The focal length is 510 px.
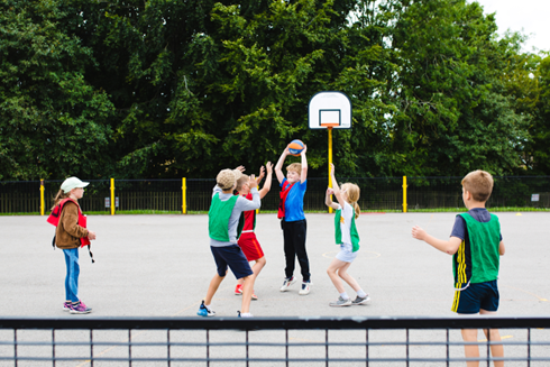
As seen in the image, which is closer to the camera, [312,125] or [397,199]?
[312,125]

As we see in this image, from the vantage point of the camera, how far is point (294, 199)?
7299 mm

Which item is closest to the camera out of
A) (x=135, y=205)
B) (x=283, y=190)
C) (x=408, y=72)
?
(x=283, y=190)

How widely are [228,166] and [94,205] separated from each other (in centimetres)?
726

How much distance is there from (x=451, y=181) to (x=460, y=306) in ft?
80.1

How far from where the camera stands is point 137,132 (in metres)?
27.4

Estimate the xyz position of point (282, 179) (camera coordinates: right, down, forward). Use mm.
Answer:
(109, -66, 7559)

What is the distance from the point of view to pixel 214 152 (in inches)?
1089

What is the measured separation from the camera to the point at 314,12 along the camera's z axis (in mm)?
26963

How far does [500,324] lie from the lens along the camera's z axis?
195 cm

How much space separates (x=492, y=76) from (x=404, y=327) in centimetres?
3777

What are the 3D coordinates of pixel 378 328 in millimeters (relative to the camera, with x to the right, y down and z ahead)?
(409, 570, 1997)

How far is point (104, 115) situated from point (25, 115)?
3659 mm

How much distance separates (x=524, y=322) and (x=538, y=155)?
135 feet

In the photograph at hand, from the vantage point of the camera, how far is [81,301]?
6765 millimetres

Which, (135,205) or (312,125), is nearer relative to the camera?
(312,125)

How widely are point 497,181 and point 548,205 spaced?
2.70 metres

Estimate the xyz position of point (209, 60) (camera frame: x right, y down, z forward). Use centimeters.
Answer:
(-335, -630, 2602)

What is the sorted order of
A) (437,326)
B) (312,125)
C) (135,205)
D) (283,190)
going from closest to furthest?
(437,326), (283,190), (312,125), (135,205)

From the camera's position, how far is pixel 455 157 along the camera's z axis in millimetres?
32767

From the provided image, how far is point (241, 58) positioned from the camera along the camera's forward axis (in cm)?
2506

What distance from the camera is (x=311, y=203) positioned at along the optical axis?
25.5m

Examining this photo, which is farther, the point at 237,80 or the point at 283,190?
the point at 237,80
